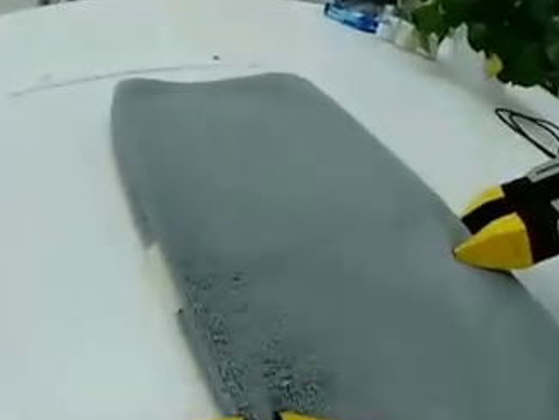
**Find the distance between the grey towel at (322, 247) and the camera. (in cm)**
17.5cm.

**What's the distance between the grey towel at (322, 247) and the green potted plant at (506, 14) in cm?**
62.7cm.

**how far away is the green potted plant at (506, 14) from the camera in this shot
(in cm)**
49.4cm.

